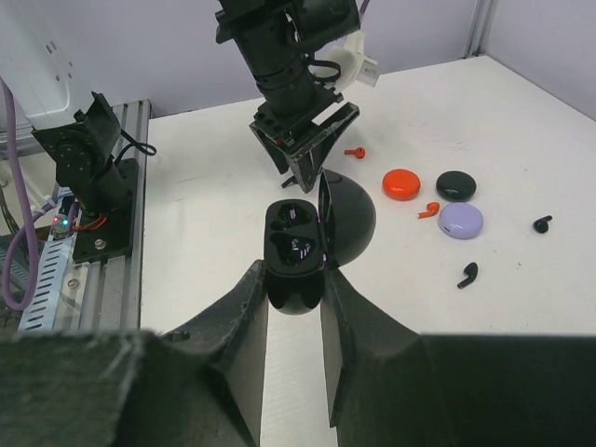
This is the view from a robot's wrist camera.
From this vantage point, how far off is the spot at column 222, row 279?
Approximately 40.8 centimeters

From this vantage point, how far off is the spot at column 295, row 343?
Approximately 35.0 centimeters

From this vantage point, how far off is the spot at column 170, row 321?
Approximately 37.6 centimeters

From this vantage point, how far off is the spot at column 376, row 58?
Approximately 78.8 centimeters

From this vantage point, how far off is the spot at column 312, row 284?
Approximately 12.8 centimeters

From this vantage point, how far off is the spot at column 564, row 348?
Approximately 3.4 centimeters

